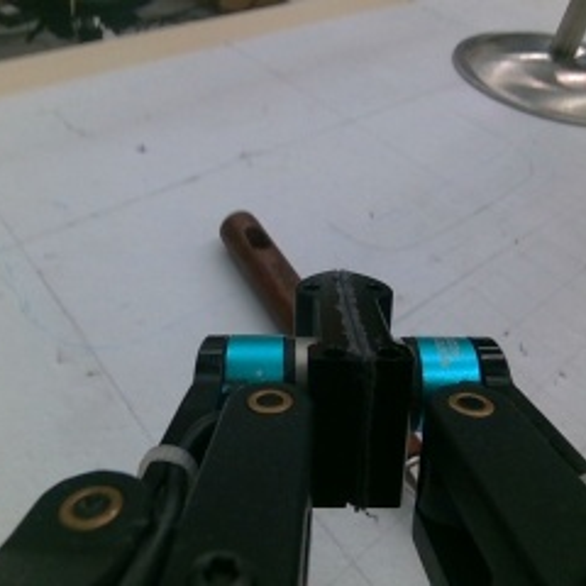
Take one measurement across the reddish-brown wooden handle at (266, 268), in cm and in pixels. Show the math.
Actual size ≈ 1.7 cm
Edges: (250, 279), (285, 256)
Size in the image = sqrt((285 - 250)^2 + (279 - 256)^2) = 42 px
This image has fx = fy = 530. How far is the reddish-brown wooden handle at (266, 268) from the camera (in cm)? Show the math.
Distance from the camera = focal length * actual size / size in the image = 530 * 1.7 / 42 = 21.5 cm
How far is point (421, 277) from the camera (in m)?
0.236
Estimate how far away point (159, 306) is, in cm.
21.2
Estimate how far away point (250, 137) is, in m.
0.303
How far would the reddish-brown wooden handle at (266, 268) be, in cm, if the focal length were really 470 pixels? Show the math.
Distance from the camera = focal length * actual size / size in the image = 470 * 1.7 / 42 = 19.0 cm
